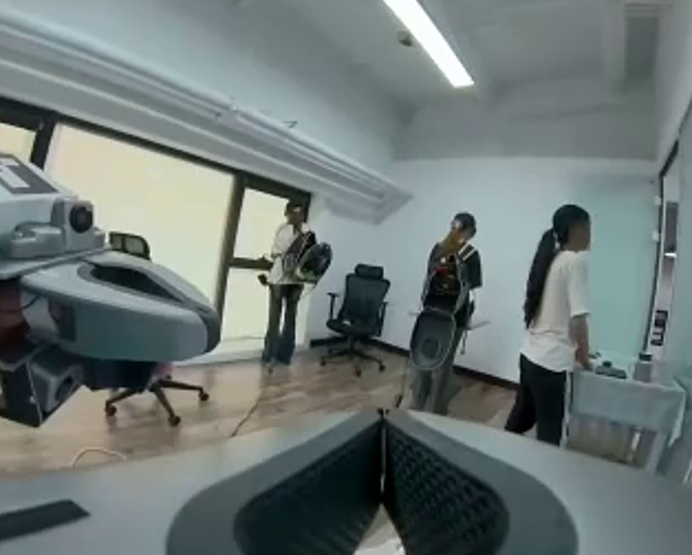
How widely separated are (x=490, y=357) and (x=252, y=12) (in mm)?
4184

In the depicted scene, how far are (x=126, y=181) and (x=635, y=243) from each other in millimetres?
4570

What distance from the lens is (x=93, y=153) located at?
2227 millimetres

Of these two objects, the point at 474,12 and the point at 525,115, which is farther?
the point at 525,115

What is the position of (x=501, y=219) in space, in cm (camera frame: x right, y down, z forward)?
(168.5, -63.0, 331.4)

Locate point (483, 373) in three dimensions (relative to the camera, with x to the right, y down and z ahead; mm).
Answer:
(1498, 1085, 3409)

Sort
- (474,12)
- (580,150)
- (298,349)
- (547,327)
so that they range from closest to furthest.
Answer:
(547,327), (474,12), (580,150), (298,349)

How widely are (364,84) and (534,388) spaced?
3.685m

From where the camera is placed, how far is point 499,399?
2986 mm

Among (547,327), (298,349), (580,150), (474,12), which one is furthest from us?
(298,349)

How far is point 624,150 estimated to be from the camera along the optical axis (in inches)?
96.90

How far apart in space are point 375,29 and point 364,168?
56.20 inches

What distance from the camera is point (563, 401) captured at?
1.350 metres

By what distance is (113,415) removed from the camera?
5.979 ft

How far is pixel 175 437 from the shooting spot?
1.781 meters

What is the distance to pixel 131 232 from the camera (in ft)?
8.535

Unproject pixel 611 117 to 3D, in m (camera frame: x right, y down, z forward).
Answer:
(2.706, -1.641, 2.534)

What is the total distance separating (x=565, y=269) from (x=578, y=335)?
327 millimetres

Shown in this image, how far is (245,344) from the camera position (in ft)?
11.328

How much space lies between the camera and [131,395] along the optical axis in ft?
6.251

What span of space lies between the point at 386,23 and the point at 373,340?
3.705 metres

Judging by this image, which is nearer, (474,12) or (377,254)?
(474,12)

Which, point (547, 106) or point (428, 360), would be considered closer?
point (428, 360)
